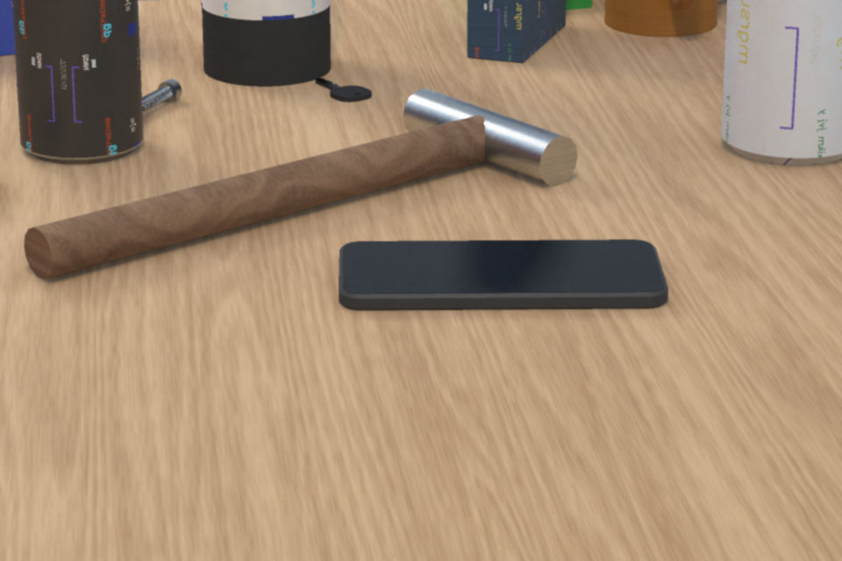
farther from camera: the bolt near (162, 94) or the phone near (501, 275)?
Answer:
bolt
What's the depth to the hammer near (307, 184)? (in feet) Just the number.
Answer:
4.1
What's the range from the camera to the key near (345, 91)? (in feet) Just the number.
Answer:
4.8
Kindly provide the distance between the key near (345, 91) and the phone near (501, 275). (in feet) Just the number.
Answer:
1.0
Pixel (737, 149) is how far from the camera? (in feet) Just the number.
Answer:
4.4
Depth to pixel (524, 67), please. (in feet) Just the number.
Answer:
5.0
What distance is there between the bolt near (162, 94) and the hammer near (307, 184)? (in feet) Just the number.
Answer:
0.7
